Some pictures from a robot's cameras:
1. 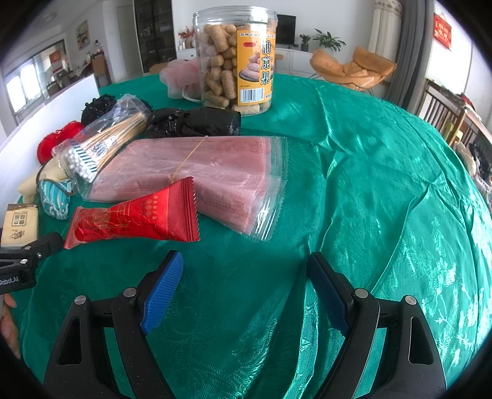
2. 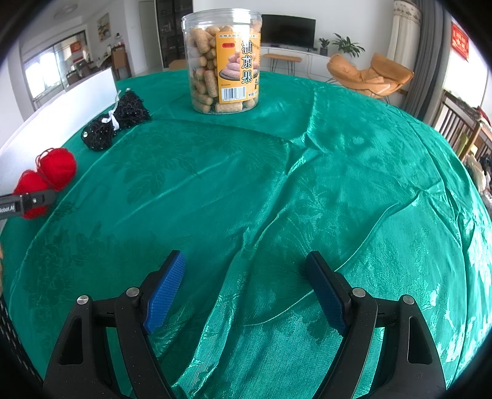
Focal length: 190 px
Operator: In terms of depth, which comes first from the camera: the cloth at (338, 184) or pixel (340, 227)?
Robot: Pixel (340, 227) is the nearer one.
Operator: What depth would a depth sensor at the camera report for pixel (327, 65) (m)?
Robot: 1.251 metres, roughly.
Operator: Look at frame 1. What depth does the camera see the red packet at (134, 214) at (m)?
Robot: Looks like 0.099 metres.
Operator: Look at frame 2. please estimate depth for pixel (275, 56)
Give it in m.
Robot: Looks like 1.848 metres.
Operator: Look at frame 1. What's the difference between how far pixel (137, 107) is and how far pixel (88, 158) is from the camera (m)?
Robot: Roughly 0.049 metres.
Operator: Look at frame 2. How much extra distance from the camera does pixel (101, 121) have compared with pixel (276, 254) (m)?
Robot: I'd say 0.075 metres.
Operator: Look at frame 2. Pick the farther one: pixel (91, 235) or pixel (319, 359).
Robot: Pixel (91, 235), by depth.
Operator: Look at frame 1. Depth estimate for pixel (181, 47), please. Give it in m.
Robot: Close to 2.109 metres.
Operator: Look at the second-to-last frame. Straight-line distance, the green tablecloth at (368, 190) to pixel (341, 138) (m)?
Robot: That's roughly 0.086 metres.
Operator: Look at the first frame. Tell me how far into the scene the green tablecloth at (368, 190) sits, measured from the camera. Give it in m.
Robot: About 0.150 metres from the camera.
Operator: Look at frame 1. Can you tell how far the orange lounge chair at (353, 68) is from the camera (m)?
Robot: I'd say 1.294 metres.
